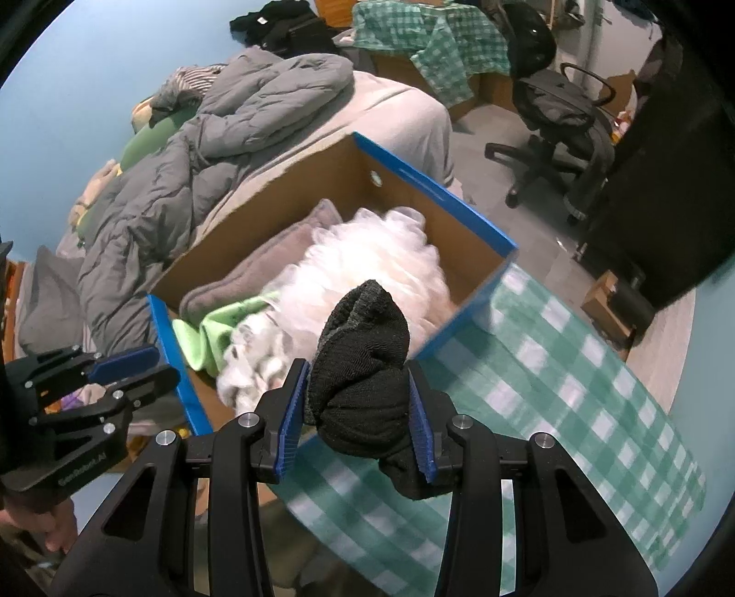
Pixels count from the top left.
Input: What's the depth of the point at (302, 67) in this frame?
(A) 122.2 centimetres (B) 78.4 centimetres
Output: B
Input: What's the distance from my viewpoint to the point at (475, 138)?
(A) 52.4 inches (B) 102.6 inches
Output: A
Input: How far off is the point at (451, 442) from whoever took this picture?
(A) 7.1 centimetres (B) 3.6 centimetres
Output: A
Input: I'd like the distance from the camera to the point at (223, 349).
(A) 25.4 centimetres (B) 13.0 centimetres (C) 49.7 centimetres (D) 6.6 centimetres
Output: A
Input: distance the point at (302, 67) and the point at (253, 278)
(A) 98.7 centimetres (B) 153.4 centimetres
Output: A
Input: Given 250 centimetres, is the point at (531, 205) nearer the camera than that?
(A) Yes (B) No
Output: A
